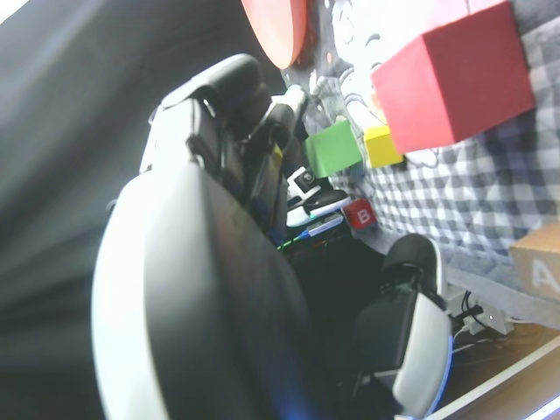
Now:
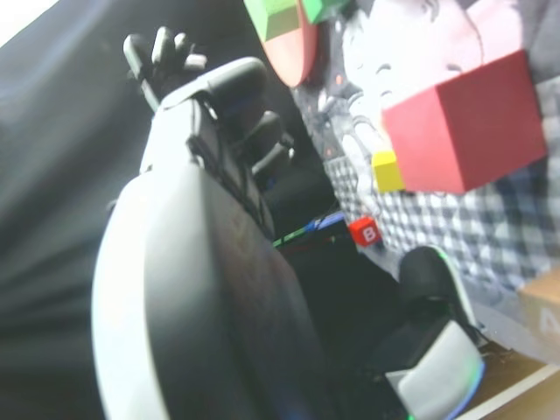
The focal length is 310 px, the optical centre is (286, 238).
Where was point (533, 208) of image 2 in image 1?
[523, 165]
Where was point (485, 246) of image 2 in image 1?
[477, 212]
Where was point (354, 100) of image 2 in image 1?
[345, 77]
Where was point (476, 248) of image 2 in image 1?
[469, 216]
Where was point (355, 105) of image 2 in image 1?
[346, 83]
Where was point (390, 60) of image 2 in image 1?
[379, 29]
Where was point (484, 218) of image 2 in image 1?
[475, 182]
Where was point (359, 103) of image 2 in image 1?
[350, 80]
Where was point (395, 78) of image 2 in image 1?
[384, 47]
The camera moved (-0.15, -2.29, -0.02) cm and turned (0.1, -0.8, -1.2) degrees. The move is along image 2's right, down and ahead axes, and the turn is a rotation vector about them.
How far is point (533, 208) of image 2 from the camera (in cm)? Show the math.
Same point in image 1: (523, 165)
Lens distortion: too large to triangulate
Estimated depth ≈ 17.3 cm
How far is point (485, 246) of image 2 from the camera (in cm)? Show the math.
Same point in image 1: (477, 212)
Lens distortion: too large to triangulate
Estimated depth ≈ 22.8 cm
